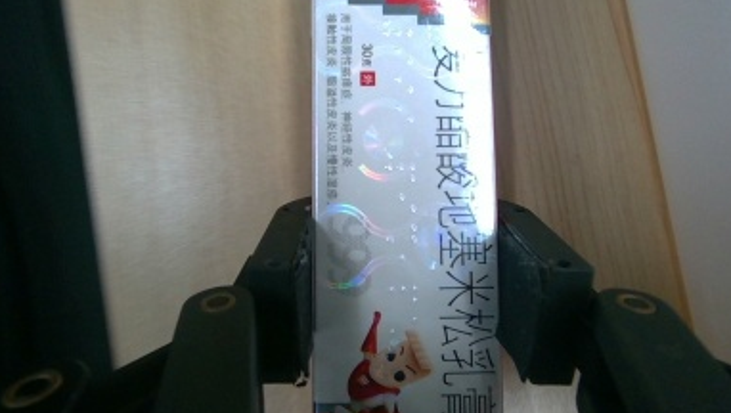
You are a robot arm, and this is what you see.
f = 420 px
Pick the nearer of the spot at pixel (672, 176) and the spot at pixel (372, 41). the spot at pixel (372, 41)
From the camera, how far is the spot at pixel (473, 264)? approximately 8.6 centimeters
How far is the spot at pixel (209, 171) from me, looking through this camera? approximately 11.7 centimeters
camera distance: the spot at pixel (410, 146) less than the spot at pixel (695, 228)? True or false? true
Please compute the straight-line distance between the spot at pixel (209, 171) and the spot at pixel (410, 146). approximately 6.1 centimeters
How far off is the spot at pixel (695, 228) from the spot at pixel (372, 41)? approximately 10.6 centimeters
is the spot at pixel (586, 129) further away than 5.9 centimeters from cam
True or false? true
